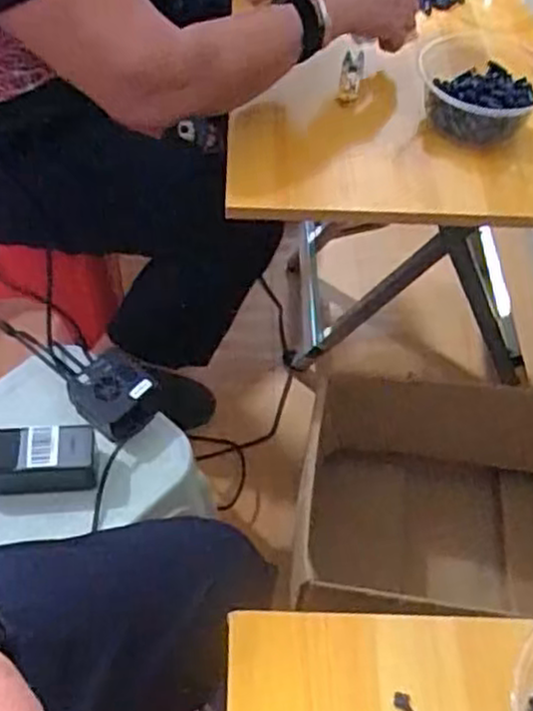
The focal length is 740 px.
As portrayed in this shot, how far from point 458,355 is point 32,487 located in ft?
2.60

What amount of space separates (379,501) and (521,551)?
20.5cm

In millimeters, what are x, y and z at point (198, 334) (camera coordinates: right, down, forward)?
(-97, -30, 1057)

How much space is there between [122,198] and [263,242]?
0.617 feet

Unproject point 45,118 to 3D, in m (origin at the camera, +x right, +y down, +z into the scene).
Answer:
(-0.247, -0.264, 0.834)

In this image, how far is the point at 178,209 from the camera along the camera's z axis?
0.93 m

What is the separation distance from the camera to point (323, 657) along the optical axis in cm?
45.6

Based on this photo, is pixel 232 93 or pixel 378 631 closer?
pixel 378 631

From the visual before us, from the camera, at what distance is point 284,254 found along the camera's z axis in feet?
4.61

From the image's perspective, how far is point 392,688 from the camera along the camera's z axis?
0.45 m

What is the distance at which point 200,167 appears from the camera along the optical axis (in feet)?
2.85

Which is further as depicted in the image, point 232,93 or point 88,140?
point 88,140

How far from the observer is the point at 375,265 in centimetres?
131.7

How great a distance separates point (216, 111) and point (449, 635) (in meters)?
0.55

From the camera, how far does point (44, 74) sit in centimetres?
78.6

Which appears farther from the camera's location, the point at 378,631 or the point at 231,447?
the point at 231,447

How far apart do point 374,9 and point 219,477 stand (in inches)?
25.77

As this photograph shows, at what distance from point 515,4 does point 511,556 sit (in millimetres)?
740

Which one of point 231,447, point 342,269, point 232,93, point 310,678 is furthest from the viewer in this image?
point 342,269

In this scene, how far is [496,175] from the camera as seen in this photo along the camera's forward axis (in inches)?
32.06

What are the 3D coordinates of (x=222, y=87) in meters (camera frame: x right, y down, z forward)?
(-0.044, -0.266, 0.750)

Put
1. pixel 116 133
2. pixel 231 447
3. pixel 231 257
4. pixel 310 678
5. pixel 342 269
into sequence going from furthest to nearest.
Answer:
pixel 342 269, pixel 231 447, pixel 231 257, pixel 116 133, pixel 310 678

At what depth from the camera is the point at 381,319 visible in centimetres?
127.8
